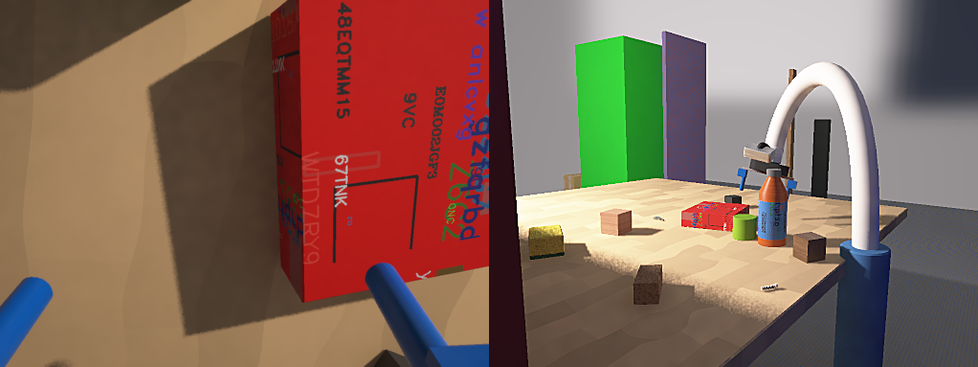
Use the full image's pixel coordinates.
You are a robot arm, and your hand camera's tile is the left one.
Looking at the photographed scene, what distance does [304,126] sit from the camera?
0.14 metres

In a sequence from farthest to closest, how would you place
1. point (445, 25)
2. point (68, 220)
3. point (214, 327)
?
point (214, 327) → point (68, 220) → point (445, 25)

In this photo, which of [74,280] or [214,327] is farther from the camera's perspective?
[214,327]

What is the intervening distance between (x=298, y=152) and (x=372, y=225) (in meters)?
0.05

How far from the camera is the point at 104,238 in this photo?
0.559 feet

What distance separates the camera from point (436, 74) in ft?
0.47

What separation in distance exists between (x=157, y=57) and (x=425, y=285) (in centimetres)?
22.3

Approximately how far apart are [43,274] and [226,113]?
0.13 m

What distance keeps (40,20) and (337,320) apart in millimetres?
235

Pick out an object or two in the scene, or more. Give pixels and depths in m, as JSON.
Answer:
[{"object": "box", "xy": [381, 139], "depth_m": 0.145}]

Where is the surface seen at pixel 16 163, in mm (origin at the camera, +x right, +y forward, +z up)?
(-107, 152, 10)

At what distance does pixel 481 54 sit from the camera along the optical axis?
0.470ft

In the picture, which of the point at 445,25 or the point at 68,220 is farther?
the point at 68,220

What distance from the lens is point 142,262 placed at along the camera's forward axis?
0.585 feet

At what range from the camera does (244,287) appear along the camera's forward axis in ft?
0.64

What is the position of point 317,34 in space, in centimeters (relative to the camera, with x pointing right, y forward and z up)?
(2.9, 12.7, 5.9)

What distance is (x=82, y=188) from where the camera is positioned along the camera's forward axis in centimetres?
16.1

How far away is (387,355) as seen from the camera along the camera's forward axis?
0.23m
